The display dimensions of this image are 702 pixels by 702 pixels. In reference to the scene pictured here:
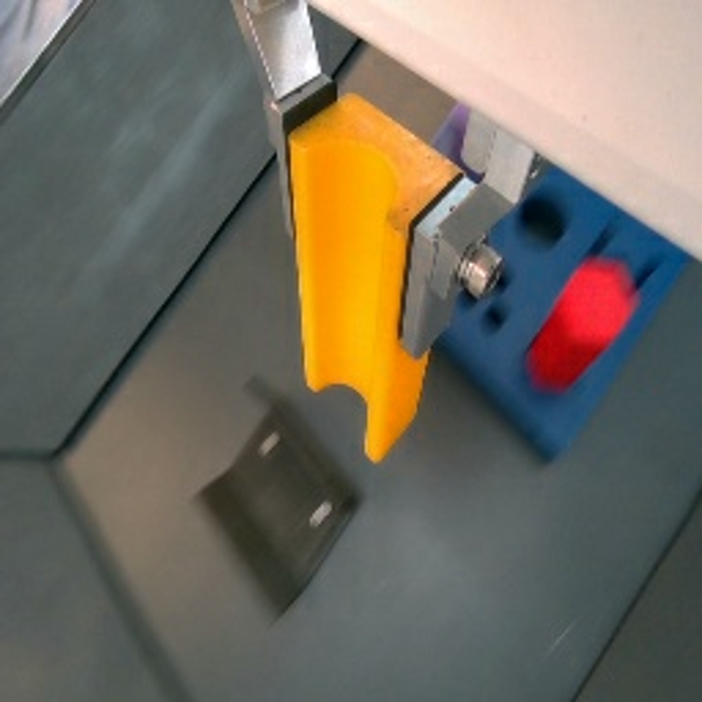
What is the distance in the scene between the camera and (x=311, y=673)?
1.290ft

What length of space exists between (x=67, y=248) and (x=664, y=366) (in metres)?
0.602

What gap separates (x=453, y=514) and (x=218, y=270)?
12.99 inches

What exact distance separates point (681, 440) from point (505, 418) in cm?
14.6

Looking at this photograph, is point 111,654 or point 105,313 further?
point 105,313

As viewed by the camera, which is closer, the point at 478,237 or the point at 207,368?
the point at 478,237

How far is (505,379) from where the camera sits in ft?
1.195

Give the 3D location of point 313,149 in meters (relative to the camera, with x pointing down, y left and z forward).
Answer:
(-0.045, 0.009, 0.128)

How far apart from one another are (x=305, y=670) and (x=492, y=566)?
186 mm

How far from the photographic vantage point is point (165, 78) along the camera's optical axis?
46.2cm

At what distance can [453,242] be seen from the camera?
102mm

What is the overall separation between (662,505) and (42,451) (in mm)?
630

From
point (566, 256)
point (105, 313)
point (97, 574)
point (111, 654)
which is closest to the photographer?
point (566, 256)

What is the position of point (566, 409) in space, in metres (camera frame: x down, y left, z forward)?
(0.037, -0.183, 0.350)

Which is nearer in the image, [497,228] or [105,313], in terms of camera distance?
[497,228]

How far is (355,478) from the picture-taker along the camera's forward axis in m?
0.423

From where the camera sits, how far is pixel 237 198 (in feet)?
1.661

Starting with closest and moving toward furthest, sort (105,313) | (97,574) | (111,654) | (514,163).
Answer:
1. (514,163)
2. (111,654)
3. (97,574)
4. (105,313)

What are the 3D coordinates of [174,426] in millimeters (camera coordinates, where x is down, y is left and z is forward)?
(63, 188, 474)

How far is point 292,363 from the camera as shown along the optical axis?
1.513ft

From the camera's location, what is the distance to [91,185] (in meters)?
0.455

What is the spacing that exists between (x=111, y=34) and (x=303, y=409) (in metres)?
0.355

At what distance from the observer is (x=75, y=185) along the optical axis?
1.477 ft
